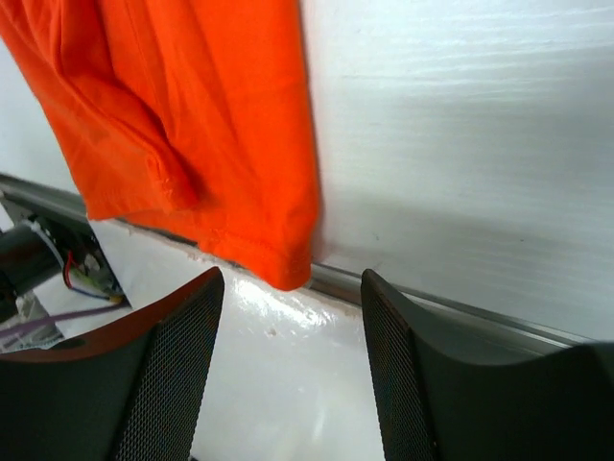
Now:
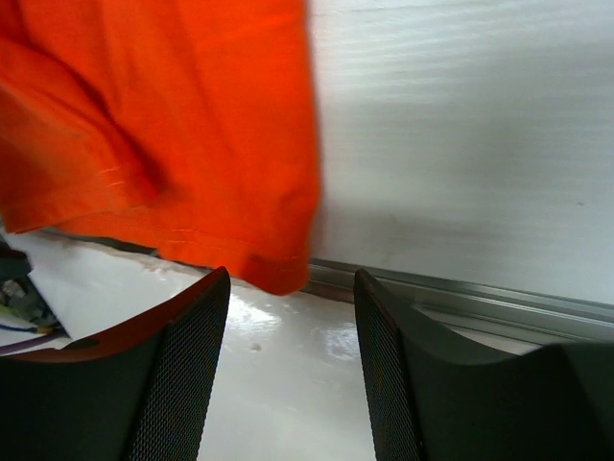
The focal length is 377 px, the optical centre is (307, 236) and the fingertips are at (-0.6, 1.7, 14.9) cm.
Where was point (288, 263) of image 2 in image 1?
[293, 265]
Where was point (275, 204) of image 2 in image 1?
[284, 216]
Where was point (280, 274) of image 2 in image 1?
[287, 273]
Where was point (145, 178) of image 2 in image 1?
[189, 188]
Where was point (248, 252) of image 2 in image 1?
[264, 252]
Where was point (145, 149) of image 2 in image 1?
[190, 165]
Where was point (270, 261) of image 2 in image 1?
[279, 262]
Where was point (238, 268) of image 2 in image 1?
[256, 264]
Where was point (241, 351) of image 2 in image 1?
[260, 334]
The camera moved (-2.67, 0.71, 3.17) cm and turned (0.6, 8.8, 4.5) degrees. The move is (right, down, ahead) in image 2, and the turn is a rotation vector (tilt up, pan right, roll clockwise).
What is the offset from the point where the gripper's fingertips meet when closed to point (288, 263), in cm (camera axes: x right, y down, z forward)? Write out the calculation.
Match in image 1: (293, 265)
Lens distortion: small
With the camera's turn undone = (293, 265) rotated by (-0.6, -8.8, -4.5) degrees = (237, 273)
Shift in x = 237 - 288 = -51 px
Pixels from centre = 237 - 307 = -70 px
Depth = (focal length * move right - pixels from centre * move ahead) / shift = (377 * (-2.67) - (-70) * 3.17) / (-51) = (-1006.59 - (-221.9)) / (-51) = -784.69 / (-51) = 15.4 cm
Right of the camera = (x - centre x) * depth / focal length = (288 - 307) * 15.4 / 377 = -0.8 cm
Down from the camera = (y - centre y) * depth / focal length = (263 - 236) * 15.4 / 377 = 1.1 cm
From the fingertips = (right, down, depth) - fingertips = (-0.8, 1.1, 15.4) - (-0.6, 1.7, 14.9) = (-0.2, -0.6, 0.5) cm
Between the fingers? maybe
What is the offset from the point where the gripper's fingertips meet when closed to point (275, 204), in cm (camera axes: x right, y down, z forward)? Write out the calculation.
Match in image 1: (284, 216)
Lens distortion: small
With the camera's turn undone = (284, 216) rotated by (-0.6, -8.8, -4.5) degrees = (224, 224)
Shift in x = 224 - 275 = -51 px
Pixels from centre = 224 - 307 = -83 px
Depth = (focal length * move right - pixels from centre * move ahead) / shift = (377 * (-2.67) - (-83) * 3.17) / (-51) = (-1006.59 - (-263.11)) / (-51) = -743.48 / (-51) = 14.6 cm
Right of the camera = (x - centre x) * depth / focal length = (275 - 307) * 14.6 / 377 = -1.2 cm
Down from the camera = (y - centre y) * depth / focal length = (204 - 236) * 14.6 / 377 = -1.2 cm
From the fingertips = (right, down, depth) - fingertips = (-1.2, -1.2, 14.6) - (-0.6, 1.7, 14.9) = (-0.6, -2.9, -0.3) cm
Between the fingers? no
